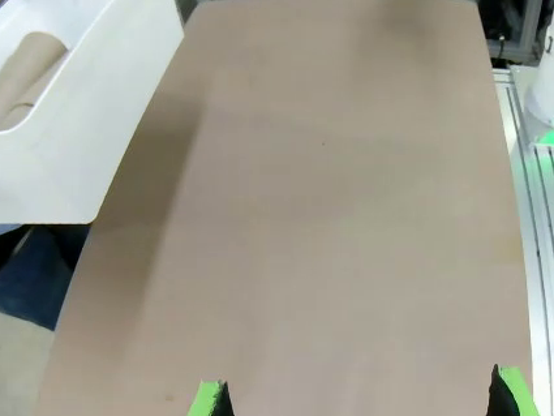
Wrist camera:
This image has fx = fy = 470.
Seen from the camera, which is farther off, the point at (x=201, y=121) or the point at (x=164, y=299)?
the point at (x=201, y=121)
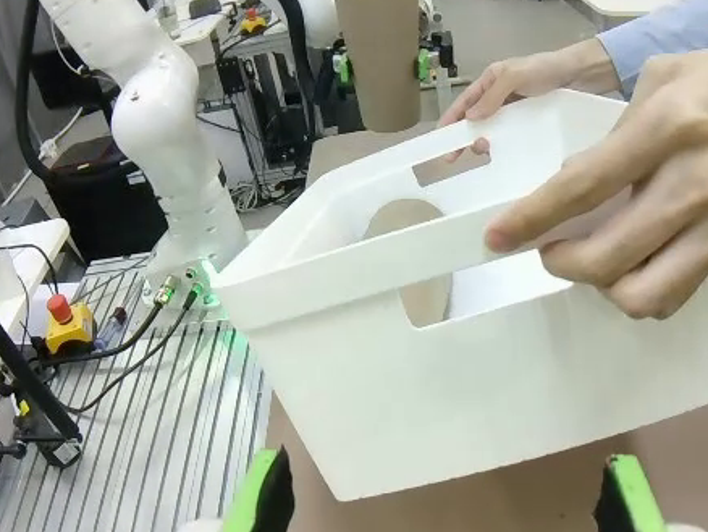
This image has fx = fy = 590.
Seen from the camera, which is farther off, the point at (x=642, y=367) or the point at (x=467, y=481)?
the point at (x=467, y=481)
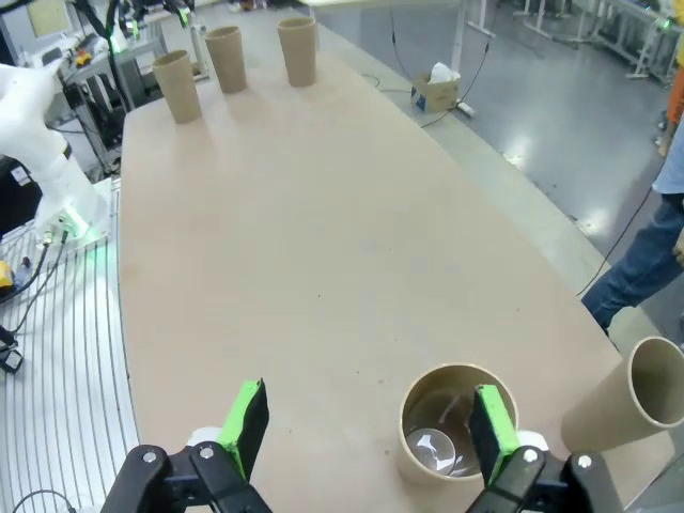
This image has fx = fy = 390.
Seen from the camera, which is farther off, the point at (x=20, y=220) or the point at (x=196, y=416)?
the point at (x=20, y=220)
